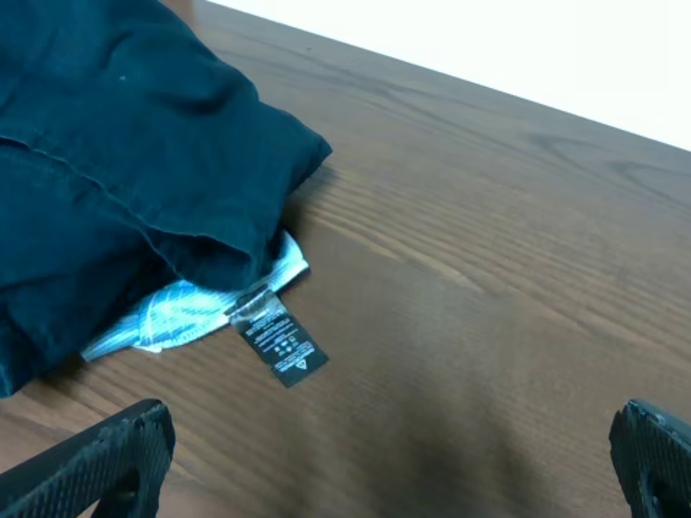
**Question:** If the hand keeps moving straight where it points, how far until the fingertips are level with the tag? [millimetres]
**Answer:** 162

**Question:** How far must I translate sideways so my jaws align with the tag? [millimetres]
**Answer:** left: 78

